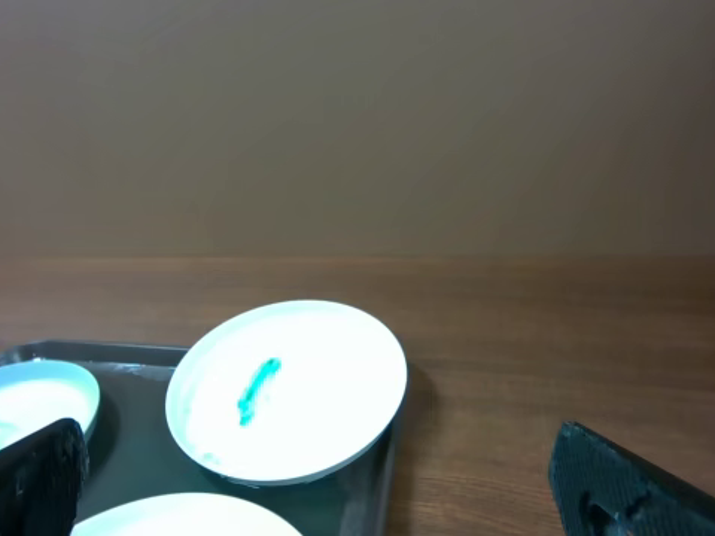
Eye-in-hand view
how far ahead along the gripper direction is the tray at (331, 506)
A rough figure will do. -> 14 cm
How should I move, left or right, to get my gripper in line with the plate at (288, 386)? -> left
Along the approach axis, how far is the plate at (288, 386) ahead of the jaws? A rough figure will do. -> 24 cm
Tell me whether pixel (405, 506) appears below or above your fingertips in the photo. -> below
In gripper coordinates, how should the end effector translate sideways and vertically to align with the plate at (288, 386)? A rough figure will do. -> left: 3 cm / down: 18 cm
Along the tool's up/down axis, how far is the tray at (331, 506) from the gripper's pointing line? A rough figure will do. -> down: 19 cm
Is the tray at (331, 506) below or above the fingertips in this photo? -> below
